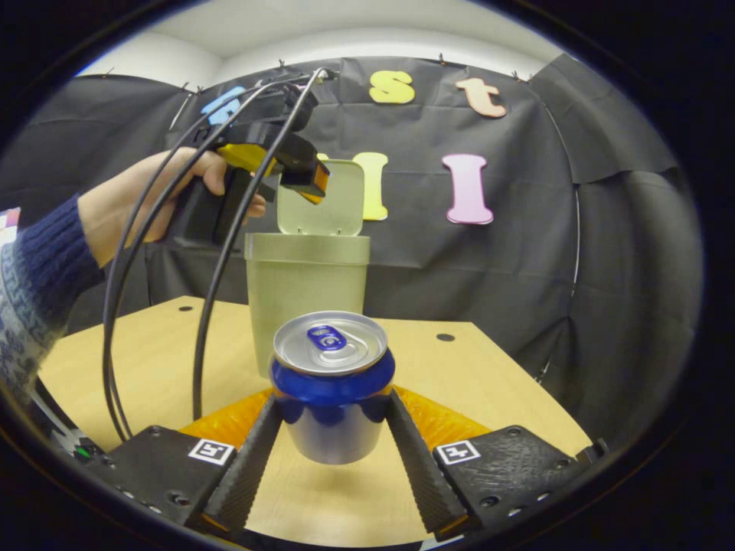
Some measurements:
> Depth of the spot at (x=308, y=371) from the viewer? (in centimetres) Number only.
9.1
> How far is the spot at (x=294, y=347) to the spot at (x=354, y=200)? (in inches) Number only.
18.5
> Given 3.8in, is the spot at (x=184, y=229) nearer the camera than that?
No
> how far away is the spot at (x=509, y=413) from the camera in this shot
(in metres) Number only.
0.308
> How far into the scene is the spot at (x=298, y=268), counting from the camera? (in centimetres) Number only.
35.2
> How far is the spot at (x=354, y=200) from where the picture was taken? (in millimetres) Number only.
516
